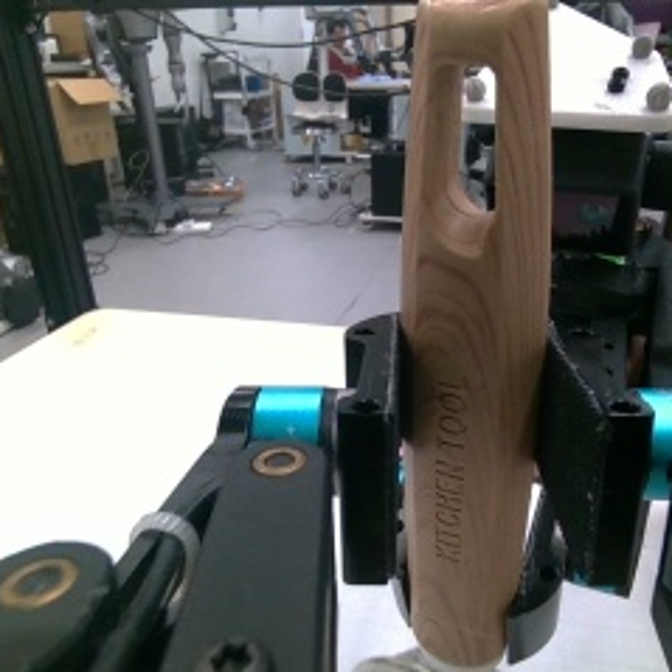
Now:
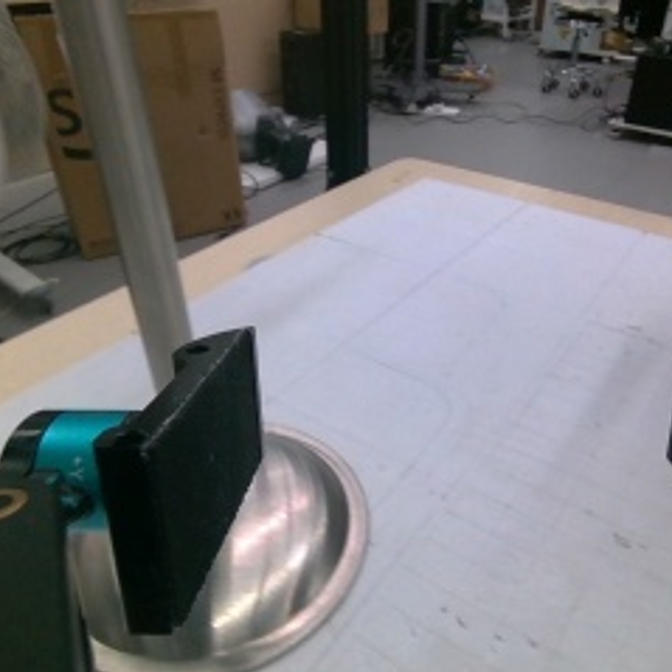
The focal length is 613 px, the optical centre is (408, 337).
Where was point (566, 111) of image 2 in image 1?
[319, 210]
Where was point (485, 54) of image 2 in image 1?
[233, 166]
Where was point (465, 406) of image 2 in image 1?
out of view
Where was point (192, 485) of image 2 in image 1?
on the gripper
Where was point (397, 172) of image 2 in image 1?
[82, 331]
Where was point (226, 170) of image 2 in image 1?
out of view
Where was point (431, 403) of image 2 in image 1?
out of view
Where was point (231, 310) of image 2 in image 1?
out of view
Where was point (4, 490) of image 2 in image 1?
on the gripper
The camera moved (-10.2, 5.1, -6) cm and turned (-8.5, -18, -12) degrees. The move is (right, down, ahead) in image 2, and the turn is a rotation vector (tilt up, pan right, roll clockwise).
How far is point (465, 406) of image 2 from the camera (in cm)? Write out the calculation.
In image 1: out of view, so can't triangulate
Depth ~ 37.4 cm
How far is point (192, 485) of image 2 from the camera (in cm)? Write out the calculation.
In image 1: it moves with the camera, so can't triangulate
Depth ~ 7.7 cm
